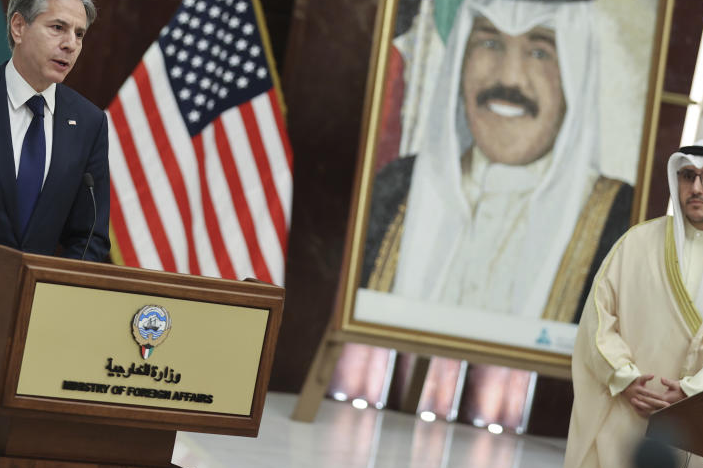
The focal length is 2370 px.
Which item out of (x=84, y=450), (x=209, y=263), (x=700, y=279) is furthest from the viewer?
(x=209, y=263)

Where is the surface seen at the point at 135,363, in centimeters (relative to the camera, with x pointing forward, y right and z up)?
(420, -38, -23)

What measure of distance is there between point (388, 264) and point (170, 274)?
326 inches

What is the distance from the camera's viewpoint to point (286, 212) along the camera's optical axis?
1255 cm

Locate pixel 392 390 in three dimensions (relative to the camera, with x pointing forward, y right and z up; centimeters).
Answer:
(1501, 26, -99)

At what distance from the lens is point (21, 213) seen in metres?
4.93

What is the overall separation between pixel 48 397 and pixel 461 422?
11128 millimetres

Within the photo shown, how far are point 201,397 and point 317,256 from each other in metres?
10.5

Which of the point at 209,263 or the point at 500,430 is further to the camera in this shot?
the point at 500,430

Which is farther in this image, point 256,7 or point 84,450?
point 256,7

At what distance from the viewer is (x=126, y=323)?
416 cm

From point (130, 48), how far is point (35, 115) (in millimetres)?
9440

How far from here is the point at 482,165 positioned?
1274 cm

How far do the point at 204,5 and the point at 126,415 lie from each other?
872cm

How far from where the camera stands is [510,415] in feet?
49.7

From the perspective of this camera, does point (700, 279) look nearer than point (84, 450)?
No

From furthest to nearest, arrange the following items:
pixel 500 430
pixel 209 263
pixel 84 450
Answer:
pixel 500 430 → pixel 209 263 → pixel 84 450

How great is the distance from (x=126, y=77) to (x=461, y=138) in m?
2.64

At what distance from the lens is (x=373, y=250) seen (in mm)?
12480

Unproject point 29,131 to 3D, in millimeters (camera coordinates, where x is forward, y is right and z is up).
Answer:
(4993, -680, 217)

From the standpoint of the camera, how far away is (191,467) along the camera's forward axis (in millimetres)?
9478

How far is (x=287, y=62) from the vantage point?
14492 millimetres

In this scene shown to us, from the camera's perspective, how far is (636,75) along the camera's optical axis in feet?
42.7
